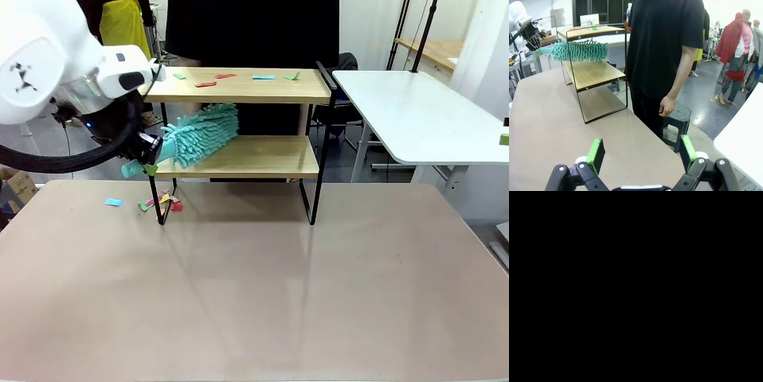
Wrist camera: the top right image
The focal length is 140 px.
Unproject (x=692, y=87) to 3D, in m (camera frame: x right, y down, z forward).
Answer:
(1.084, -0.218, 2.596)

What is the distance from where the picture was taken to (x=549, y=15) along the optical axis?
14.773 ft

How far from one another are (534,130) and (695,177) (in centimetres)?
64.3

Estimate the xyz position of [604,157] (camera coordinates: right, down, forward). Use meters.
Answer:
(-0.103, 0.189, 0.432)

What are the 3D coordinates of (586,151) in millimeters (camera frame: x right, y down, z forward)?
(-168, 178, 444)

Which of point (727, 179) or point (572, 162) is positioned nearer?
point (727, 179)

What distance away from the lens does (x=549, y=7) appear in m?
4.315

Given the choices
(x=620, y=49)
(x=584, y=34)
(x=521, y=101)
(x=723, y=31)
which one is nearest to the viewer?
(x=584, y=34)

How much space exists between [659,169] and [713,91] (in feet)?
8.414

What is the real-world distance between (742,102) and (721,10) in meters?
3.730

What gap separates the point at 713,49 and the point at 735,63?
115.02 inches

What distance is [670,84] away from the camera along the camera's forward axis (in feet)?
2.316

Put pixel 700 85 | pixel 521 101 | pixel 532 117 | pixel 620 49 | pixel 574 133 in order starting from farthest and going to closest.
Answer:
pixel 620 49
pixel 700 85
pixel 521 101
pixel 532 117
pixel 574 133

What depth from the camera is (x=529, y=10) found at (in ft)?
12.343

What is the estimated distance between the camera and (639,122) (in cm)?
57.6

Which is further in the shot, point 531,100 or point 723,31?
point 723,31

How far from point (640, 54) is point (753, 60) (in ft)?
9.107

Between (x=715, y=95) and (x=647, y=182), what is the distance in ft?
8.291

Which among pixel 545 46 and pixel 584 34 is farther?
pixel 545 46

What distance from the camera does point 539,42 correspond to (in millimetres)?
595

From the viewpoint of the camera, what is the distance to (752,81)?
94.35 inches

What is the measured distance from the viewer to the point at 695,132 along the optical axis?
1.638 metres

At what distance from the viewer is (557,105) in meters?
0.654
